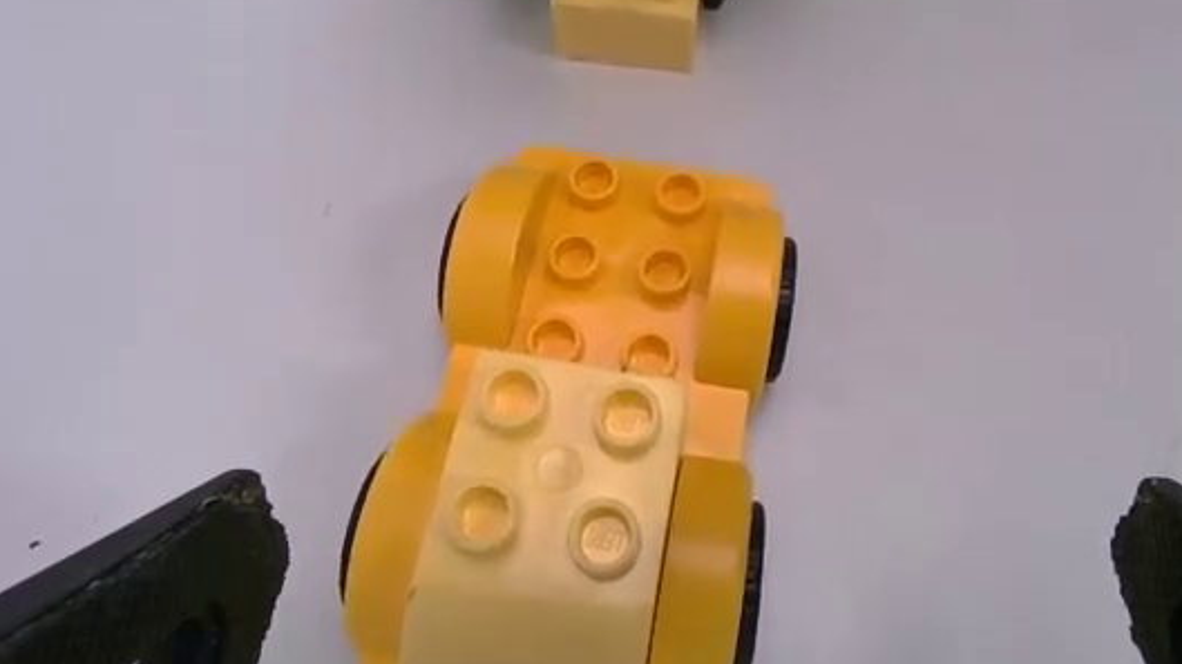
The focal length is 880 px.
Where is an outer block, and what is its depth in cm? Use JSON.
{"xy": [541, 557], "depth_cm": 11.3}
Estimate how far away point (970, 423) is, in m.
0.165
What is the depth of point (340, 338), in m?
0.169
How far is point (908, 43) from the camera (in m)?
0.212
